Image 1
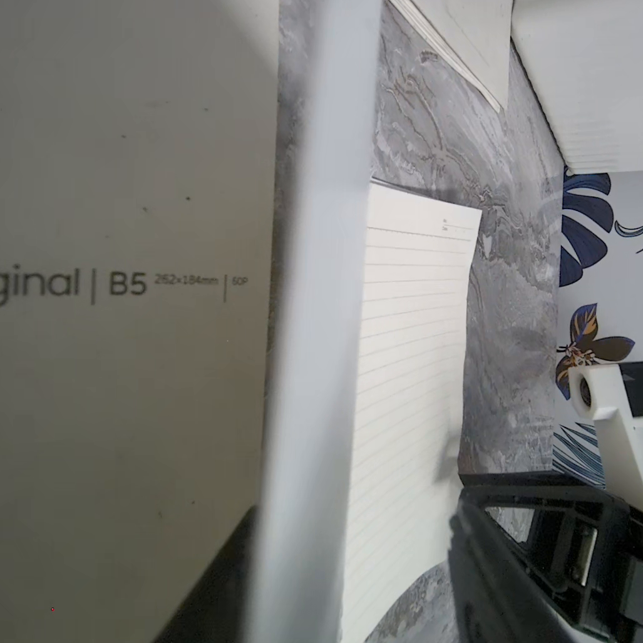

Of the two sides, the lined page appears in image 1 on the right.
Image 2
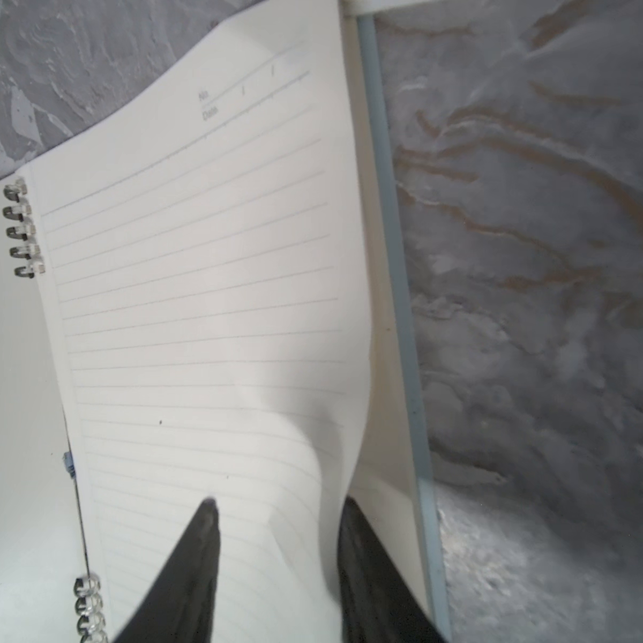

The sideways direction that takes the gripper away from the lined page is right.
